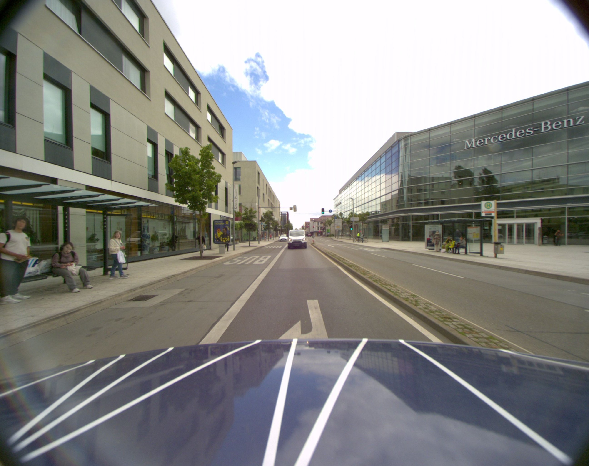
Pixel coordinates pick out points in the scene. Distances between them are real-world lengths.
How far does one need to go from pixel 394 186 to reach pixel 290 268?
30821 mm

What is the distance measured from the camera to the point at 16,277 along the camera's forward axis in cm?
443

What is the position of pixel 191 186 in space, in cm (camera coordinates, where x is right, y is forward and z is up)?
(-581, 1151, 271)

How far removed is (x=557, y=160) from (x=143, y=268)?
37.7 m

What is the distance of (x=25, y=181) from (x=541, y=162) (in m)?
39.1

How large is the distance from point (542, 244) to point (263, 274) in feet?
88.1

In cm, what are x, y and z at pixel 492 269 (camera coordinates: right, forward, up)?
(832, 875, -142)

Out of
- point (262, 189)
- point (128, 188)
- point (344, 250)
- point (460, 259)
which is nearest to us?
point (128, 188)

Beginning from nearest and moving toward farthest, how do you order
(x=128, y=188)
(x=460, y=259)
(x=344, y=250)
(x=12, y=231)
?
(x=12, y=231)
(x=128, y=188)
(x=460, y=259)
(x=344, y=250)

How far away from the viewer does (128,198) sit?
10.5 meters

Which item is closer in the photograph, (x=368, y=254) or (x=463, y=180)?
(x=368, y=254)

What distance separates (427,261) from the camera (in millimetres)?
10738

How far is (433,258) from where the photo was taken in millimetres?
11676

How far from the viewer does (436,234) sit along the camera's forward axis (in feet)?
53.7

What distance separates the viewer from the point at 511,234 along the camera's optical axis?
78.9 ft

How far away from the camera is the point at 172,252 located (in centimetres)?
1383

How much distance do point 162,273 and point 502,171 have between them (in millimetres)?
35187

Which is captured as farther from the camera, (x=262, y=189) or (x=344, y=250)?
(x=262, y=189)

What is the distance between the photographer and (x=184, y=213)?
52.0 ft

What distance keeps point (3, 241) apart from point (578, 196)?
39.0 m

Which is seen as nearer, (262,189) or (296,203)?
(296,203)

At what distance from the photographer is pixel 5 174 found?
20.2 feet

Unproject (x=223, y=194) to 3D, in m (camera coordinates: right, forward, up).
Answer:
(-8.15, 23.32, 4.54)
